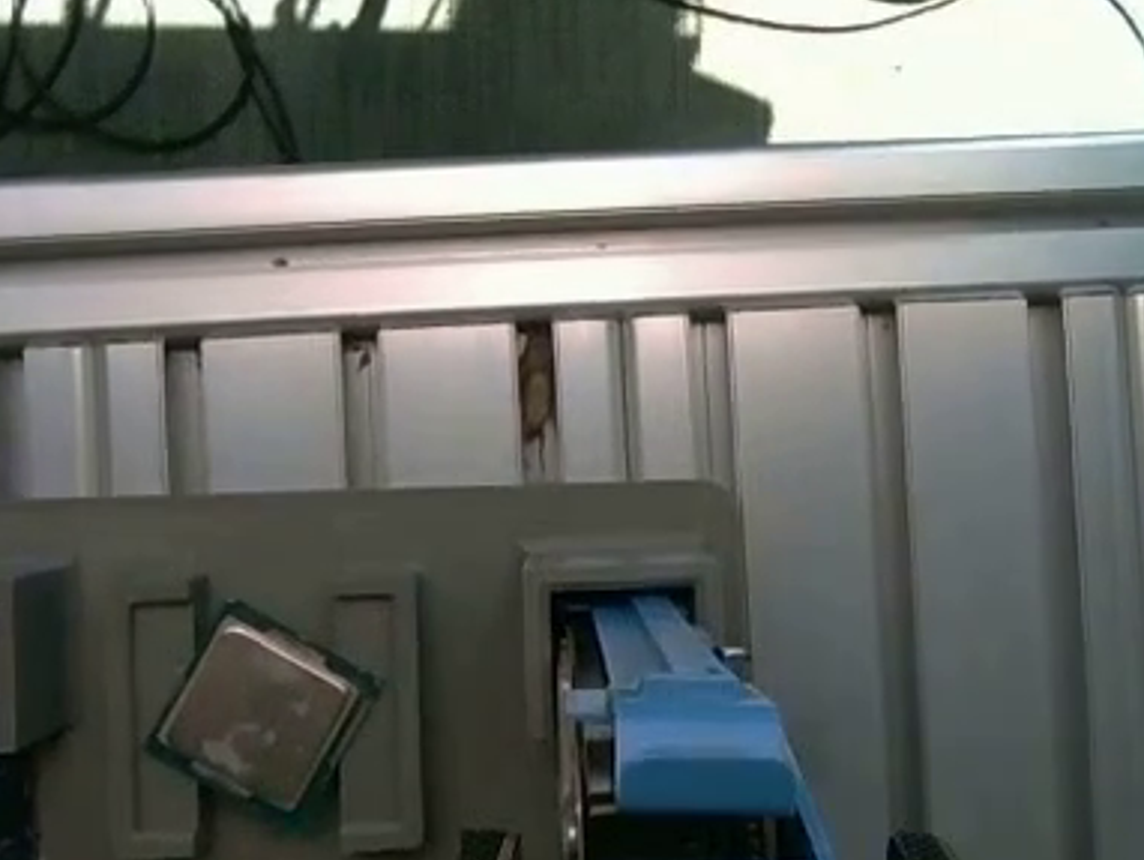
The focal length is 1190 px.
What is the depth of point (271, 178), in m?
0.27
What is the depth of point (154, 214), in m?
0.27
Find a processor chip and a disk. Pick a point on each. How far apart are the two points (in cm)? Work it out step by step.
Processor chip: pixel (259, 717), depth ≈ 24.7 cm
Disk: pixel (690, 834), depth ≈ 11.6 cm
Difference across the image ≈ 8.8 cm
Depth difference = 24.7 − 11.6 = 13.1 cm
Straight-line distance = √(difference across the image² + depth difference²) = √(8.8² + 13.1²) = 15.8 cm
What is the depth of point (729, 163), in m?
0.28
